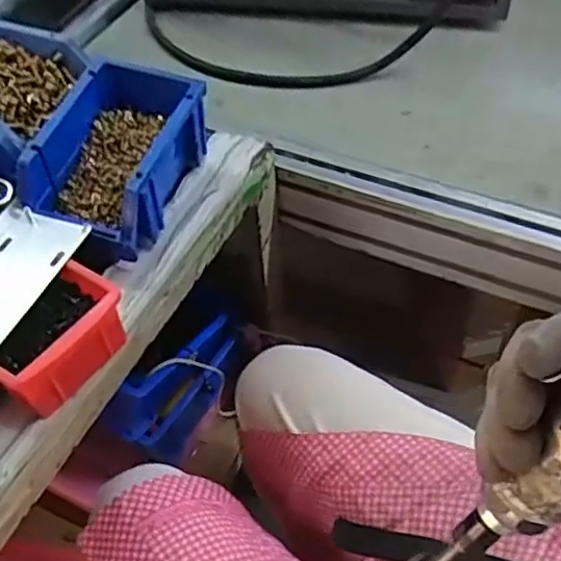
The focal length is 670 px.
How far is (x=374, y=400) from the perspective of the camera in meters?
0.60

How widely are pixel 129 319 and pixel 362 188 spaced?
0.26 metres

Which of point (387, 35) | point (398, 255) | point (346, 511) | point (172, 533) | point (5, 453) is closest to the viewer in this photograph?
point (5, 453)

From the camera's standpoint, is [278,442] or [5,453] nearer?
[5,453]

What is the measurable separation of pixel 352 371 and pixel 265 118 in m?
0.31

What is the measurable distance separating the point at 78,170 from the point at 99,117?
2.22 inches

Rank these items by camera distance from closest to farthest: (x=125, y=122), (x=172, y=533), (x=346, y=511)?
(x=172, y=533)
(x=346, y=511)
(x=125, y=122)

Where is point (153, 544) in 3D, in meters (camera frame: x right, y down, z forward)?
(-0.097, 0.202, 0.495)

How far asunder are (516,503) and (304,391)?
31.6cm

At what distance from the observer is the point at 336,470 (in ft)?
1.84

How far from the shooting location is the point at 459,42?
2.743 ft

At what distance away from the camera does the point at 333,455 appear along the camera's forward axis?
56.4cm

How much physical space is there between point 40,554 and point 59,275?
432 millimetres

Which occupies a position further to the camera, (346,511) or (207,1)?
(207,1)

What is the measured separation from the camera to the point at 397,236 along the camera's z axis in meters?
0.66

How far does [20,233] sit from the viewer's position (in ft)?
1.65

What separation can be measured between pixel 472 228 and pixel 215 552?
358mm

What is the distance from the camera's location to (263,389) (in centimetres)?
61.2

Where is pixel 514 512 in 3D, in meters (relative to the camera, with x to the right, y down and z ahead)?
(0.107, 0.106, 0.300)

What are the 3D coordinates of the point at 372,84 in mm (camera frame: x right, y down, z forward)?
(97, -204, 741)

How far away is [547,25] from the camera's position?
3.032 feet

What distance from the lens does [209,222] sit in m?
0.59

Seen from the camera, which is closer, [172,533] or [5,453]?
[5,453]
